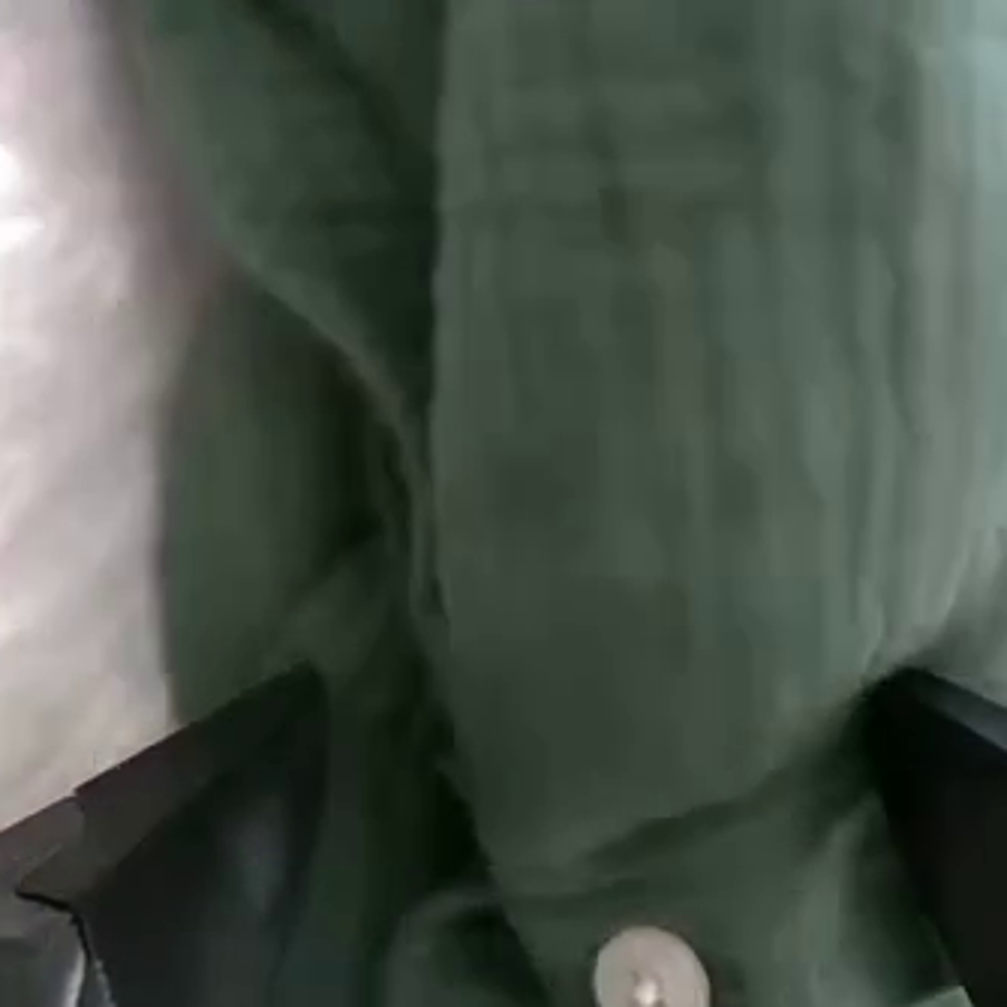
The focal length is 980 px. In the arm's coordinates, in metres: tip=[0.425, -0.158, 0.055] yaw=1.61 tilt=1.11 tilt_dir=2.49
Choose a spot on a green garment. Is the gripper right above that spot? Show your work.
Green garment: pixel (677, 431)
Spot straight below the gripper: (600, 716)
Error right in the picture ≈ -0.019 m, after correcting for the viewing angle (in raw pixels, the point is right of the landing spot)
Error up in the picture ≈ 0.020 m
Picture right, in the arm's axes = (cos(yaw), sin(yaw)) = (cos(1.61), sin(1.61)) = (-0.039, 0.999)
Picture up, in the arm's axes = (-sin(yaw), cos(yaw)) = (-0.999, -0.039)
Move = error right · picture right + error up · picture up = -0.019 · (-0.039, 0.999) + 0.020 · (-0.999, -0.039) = (-0.019, -0.020) m
New position = tip + move = (0.425, -0.158) + (-0.019, -0.020) = (0.406, -0.178) m
Length of the move = √((-0.019)² + (-0.020)²) = 0.028 m
Lined up (within 0.02 m)? 0.028 ≥ 0.02, so no
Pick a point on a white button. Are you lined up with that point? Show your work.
White button: pixel (653, 981)
Spot straight below the gripper: (600, 716)
Error right in the picture ≈ 0.003 m
Error up in the picture ≈ -0.027 m
Picture right, in the arm's axes = (cos(yaw), sin(yaw)) = (cos(1.61), sin(1.61)) = (-0.039, 0.999)
Picture up, in the arm's axes = (-sin(yaw), cos(yaw)) = (-0.999, -0.039)
Move = error right · picture right + error up · picture up = 0.003 · (-0.039, 0.999) + (-0.027) · (-0.999, -0.039) = (0.027, 0.004) m
New position = tip + move = (0.425, -0.158) + (0.027, 0.004) = (0.452, -0.154) m
Length of the move = √(0.027² + 0.004²) = 0.027 m
Lined up (within 0.02 m)? 0.027 ≥ 0.02, so no
